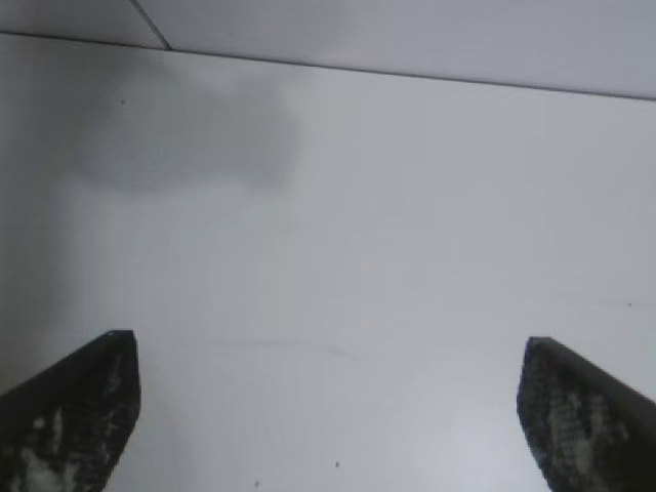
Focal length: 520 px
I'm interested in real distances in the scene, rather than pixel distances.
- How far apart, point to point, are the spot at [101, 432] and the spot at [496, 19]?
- 25.0 cm
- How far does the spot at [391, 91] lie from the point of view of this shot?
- 32.8 cm
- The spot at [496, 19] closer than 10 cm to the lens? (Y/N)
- N
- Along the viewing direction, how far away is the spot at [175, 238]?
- 32.1 cm
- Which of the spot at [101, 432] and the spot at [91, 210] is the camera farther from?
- The spot at [91, 210]
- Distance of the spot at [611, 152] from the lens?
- 32.8 cm
